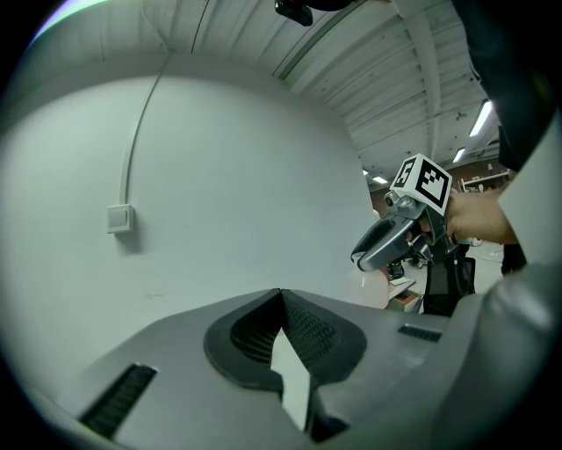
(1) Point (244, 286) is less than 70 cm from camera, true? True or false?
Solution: True
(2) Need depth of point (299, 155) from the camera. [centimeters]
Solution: 80.1 cm
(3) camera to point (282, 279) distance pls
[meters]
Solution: 0.599 m
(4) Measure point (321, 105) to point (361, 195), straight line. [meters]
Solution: 1.141 m
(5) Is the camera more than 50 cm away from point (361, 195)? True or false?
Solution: True
